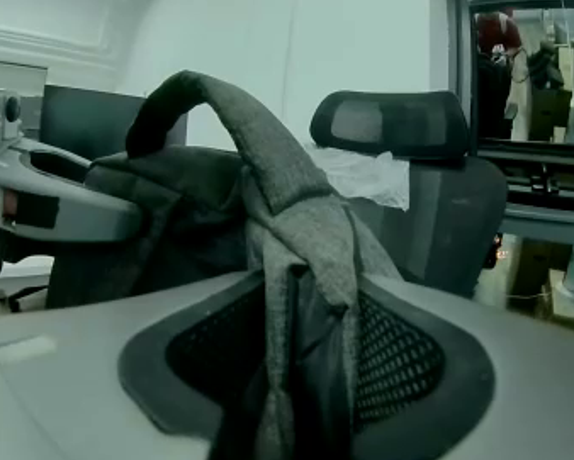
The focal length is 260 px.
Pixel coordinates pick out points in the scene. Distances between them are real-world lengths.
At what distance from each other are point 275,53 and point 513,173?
4.017ft

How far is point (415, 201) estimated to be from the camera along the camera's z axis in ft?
1.632

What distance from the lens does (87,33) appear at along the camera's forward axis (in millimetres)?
2105

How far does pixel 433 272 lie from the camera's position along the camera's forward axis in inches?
19.61

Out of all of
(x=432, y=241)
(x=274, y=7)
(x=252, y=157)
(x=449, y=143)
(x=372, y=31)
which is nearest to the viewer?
(x=252, y=157)

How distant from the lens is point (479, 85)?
657 millimetres

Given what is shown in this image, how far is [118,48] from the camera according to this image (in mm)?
2530

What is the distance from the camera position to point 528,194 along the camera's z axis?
76.6cm

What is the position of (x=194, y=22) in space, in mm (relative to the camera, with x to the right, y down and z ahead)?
(-684, -1356, 1339)

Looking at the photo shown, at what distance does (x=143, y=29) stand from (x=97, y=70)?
894 millimetres

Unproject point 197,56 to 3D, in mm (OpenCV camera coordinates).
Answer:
(-592, -1038, 1326)

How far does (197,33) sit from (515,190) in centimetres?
199.0

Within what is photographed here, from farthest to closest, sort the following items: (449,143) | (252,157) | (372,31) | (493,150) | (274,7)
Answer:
(493,150), (274,7), (372,31), (449,143), (252,157)

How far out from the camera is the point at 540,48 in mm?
1146

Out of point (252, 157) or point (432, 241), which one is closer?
point (252, 157)

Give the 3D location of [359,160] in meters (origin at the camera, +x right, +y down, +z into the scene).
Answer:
(0.162, -0.152, 0.548)

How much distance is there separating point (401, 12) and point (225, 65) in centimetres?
94.8

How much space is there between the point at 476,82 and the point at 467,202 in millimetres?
562

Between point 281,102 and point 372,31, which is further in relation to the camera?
point 281,102

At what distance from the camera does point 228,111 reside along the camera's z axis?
0.356ft

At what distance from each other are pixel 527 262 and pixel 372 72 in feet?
6.165

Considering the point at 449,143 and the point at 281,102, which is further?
the point at 281,102

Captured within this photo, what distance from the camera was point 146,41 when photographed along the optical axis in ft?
6.850
